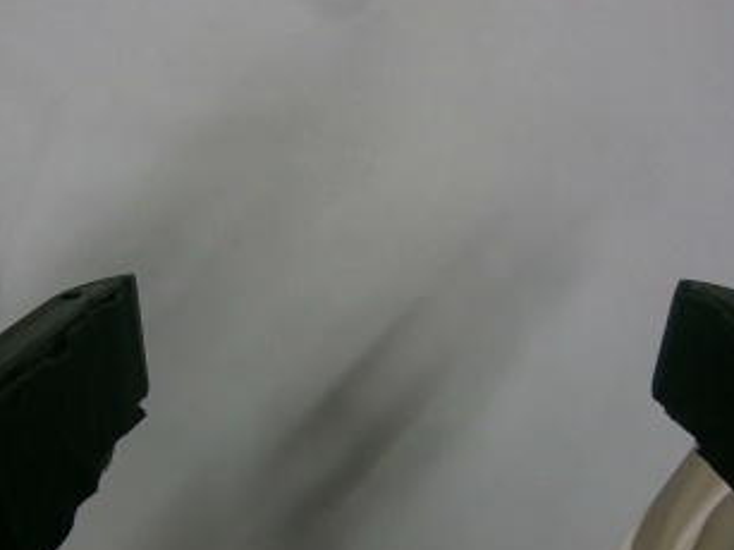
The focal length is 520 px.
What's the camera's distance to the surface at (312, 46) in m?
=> 0.169 m.
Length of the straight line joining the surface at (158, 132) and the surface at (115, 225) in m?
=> 0.032 m.
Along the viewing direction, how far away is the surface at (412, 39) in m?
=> 0.174 m.
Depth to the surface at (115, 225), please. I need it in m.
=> 0.154 m.
